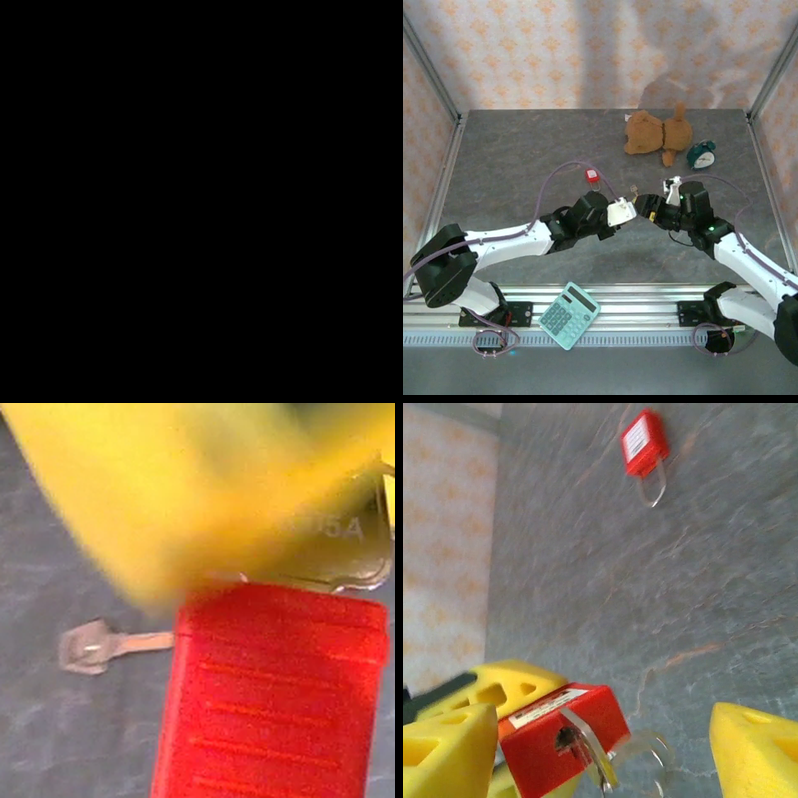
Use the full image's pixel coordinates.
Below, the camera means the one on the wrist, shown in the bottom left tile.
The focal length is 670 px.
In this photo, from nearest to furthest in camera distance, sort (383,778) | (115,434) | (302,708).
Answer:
(115,434)
(302,708)
(383,778)

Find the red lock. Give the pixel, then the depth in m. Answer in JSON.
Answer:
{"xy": [264, 762], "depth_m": 0.061}

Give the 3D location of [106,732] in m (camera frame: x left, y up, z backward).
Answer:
(0.036, -0.053, -0.267)

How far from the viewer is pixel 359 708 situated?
61 mm

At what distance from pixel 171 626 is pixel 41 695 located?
0.218 feet

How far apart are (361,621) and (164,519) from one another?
1.03 inches

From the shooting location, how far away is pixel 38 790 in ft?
0.88

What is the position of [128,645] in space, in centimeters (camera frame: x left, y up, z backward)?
(2.8, -1.9, -28.0)

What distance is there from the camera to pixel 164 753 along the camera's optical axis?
0.208 feet

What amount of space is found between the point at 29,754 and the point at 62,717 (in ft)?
0.07

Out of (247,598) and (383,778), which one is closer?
(247,598)

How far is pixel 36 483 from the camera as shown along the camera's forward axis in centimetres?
35.7

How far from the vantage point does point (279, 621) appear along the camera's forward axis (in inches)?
2.49

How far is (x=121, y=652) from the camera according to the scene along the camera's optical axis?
280 mm

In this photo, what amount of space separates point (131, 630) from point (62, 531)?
0.08 meters

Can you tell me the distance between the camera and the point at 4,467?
1.229 feet

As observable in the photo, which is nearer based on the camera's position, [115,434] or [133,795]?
[115,434]

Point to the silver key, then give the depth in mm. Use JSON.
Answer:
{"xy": [351, 533], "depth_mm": 85}

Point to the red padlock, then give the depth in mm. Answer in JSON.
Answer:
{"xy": [257, 797], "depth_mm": 61}

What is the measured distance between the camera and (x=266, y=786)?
2.39 inches
